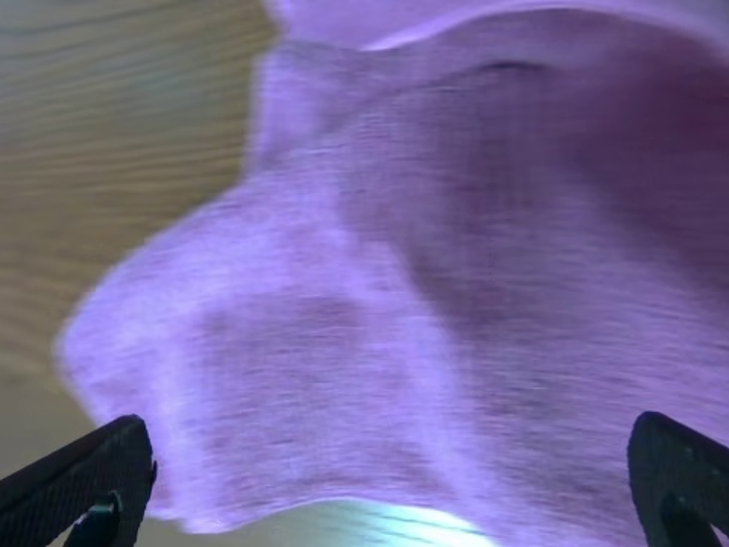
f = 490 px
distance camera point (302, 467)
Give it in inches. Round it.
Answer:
around 7 in
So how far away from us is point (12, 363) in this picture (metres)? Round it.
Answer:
around 0.30 m
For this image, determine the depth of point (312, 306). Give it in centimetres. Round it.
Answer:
around 18 cm
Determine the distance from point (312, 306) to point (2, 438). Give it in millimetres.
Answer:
around 251 mm
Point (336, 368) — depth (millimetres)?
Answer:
around 180 mm
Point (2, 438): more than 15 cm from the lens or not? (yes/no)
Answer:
yes
